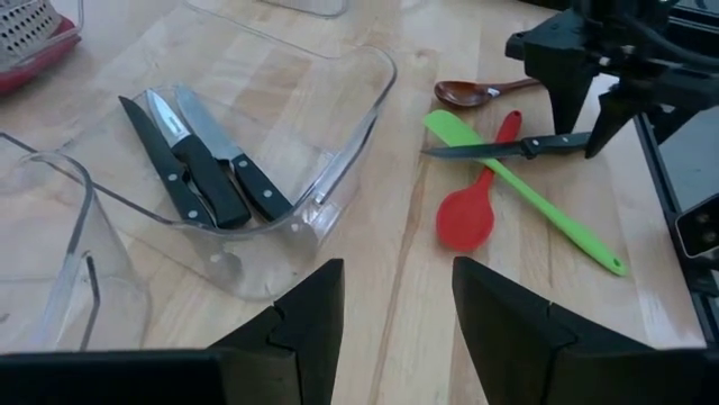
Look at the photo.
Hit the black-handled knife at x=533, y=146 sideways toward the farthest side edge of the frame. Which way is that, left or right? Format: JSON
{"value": "left"}

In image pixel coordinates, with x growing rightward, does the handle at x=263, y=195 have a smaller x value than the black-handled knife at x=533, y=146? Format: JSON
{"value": "yes"}

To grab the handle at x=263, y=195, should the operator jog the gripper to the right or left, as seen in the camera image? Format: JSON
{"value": "left"}

